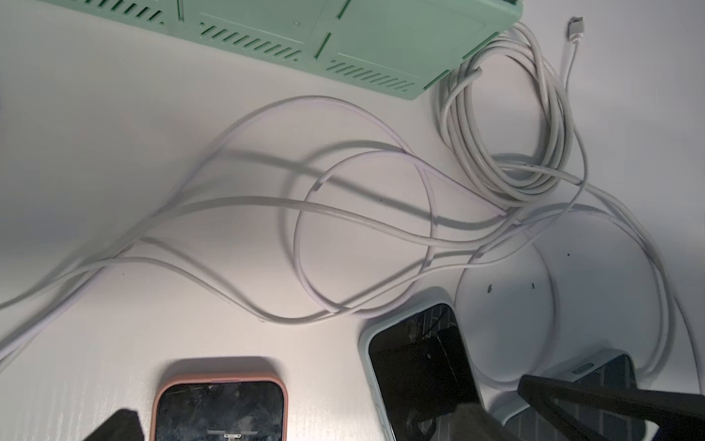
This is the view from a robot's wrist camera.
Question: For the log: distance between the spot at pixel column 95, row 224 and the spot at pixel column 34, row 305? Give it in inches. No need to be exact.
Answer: about 2 in

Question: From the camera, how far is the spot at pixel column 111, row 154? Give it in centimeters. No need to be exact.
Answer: about 17 cm

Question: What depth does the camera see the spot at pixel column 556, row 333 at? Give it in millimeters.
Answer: about 295 mm

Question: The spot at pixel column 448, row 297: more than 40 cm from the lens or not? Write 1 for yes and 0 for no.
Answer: 0

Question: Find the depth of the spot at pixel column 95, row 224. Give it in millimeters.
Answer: about 159 mm

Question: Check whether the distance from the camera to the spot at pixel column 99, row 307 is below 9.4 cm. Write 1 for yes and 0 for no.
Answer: 0

